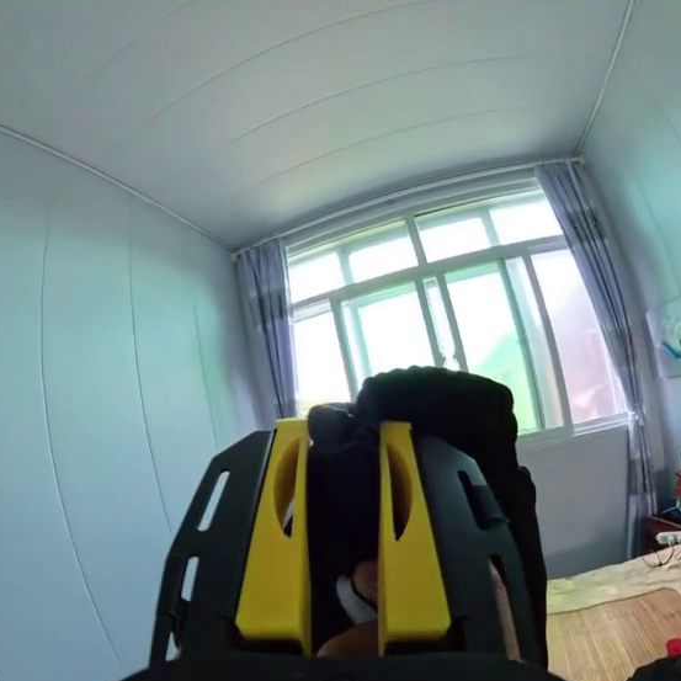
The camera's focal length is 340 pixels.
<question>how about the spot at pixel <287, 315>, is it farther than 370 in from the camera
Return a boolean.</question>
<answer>false</answer>
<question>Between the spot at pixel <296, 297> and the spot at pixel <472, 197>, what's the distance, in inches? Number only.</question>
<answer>99.9</answer>
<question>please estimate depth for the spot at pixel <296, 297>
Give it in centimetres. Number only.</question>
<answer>450.1</answer>
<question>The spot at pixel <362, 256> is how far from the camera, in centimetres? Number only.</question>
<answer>438.9</answer>
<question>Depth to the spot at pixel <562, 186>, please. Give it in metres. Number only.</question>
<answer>3.717</answer>
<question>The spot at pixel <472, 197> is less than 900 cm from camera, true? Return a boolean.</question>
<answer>true</answer>
